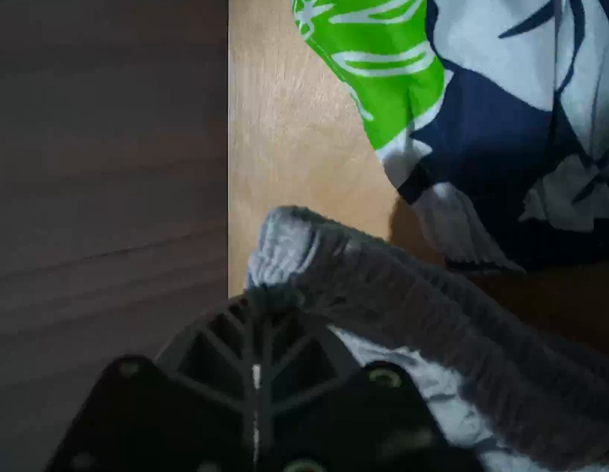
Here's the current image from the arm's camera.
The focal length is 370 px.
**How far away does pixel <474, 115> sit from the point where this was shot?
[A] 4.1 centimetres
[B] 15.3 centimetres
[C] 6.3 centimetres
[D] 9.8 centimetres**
[D] 9.8 centimetres

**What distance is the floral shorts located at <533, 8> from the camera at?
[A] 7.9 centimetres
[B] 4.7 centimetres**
[A] 7.9 centimetres

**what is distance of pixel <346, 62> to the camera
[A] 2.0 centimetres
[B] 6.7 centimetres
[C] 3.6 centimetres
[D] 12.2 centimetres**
[D] 12.2 centimetres

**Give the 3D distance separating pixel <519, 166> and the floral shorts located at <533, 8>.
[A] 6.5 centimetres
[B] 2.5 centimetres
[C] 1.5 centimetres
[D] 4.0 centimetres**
[D] 4.0 centimetres

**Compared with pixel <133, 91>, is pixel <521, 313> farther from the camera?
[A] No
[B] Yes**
[A] No

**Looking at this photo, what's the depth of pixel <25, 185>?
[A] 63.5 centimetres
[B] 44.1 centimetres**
[A] 63.5 centimetres

